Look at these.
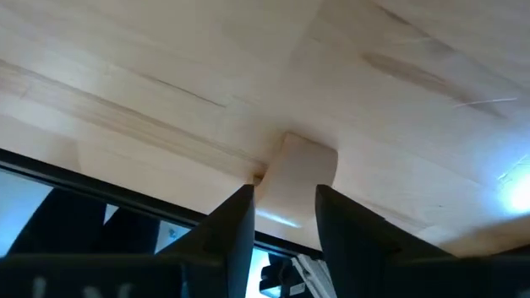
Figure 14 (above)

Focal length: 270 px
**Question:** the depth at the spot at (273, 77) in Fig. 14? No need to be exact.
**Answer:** Around 12 cm

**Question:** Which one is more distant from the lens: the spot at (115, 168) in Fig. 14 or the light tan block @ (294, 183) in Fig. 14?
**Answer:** The spot at (115, 168) in Fig. 14

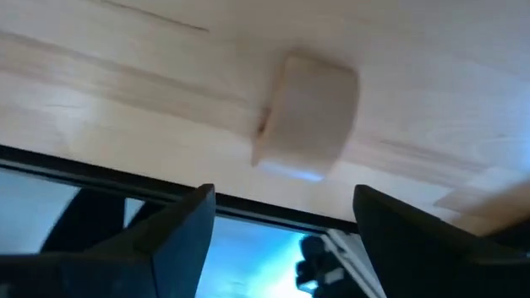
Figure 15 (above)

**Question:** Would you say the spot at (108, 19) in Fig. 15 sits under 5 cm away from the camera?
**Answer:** Nope

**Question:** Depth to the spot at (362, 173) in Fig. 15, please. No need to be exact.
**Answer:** Around 17 cm

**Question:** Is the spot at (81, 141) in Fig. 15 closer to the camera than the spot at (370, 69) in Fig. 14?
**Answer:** Nope

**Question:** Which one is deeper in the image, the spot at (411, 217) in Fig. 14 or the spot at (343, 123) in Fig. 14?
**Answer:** The spot at (411, 217) in Fig. 14

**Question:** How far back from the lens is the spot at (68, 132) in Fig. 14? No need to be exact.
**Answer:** Around 17 cm

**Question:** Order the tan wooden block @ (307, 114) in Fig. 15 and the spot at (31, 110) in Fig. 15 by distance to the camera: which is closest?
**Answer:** The tan wooden block @ (307, 114) in Fig. 15

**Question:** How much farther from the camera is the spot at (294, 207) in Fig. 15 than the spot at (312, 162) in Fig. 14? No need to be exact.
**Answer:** 5 cm

